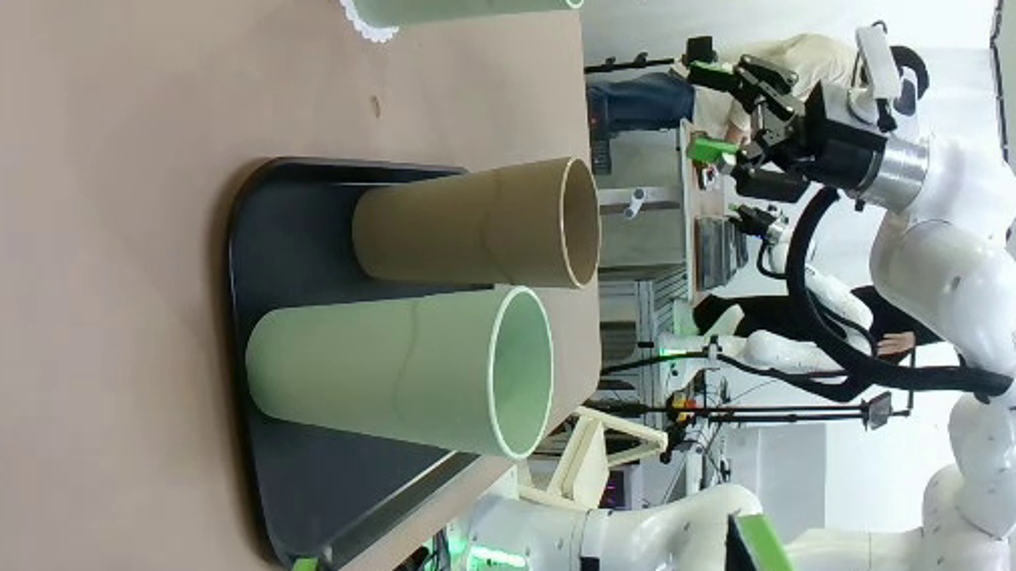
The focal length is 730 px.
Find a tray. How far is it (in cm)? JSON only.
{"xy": [260, 304], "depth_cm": 39.4}
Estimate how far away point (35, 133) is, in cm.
24.6
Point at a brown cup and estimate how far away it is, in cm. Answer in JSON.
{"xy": [483, 222], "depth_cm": 43.1}
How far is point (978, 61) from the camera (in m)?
2.94
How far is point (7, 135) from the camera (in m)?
0.23
